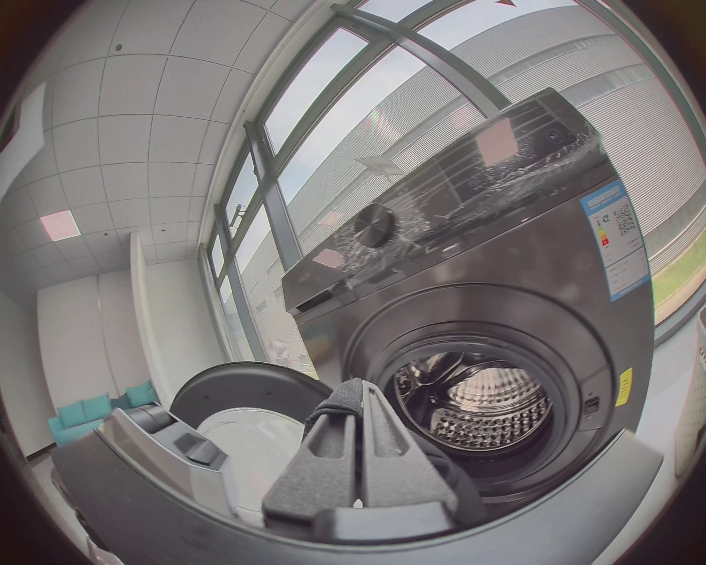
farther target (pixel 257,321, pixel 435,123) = Pixel 257,321
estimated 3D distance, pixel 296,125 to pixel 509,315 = 1.80 meters
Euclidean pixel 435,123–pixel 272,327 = 2.25 meters
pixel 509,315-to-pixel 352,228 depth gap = 0.11 meters
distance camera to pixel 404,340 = 0.27 meters
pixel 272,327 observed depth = 2.02 meters
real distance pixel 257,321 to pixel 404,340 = 2.43 meters
